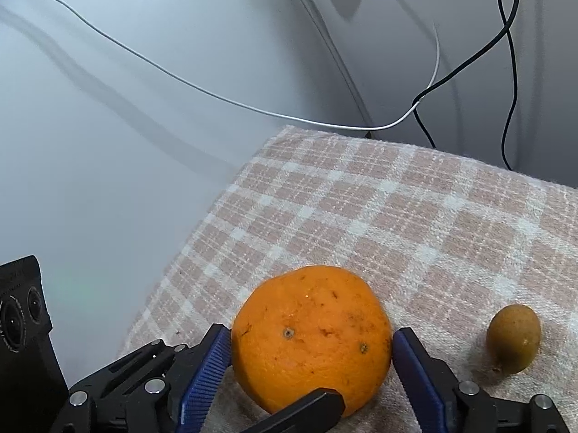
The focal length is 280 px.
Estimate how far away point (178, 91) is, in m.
0.212
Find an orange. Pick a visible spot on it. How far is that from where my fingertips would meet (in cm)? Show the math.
Where the fingertips would meet: pixel (311, 336), depth ≈ 12.9 cm
Orange: pixel (312, 327), depth ≈ 10.1 cm
Forward = object depth - fingertip depth = 10.1 - 12.9 = -2.8 cm
Right of the fingertips ≈ 0.0 cm
Down from the fingertips ≈ -1.1 cm
Straight-line distance = √(forward² + right² + down²) = √((-2.8)² + 0.0² + (-1.1)²) = 3.0 cm
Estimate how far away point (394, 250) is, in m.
0.158
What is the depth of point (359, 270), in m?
0.163
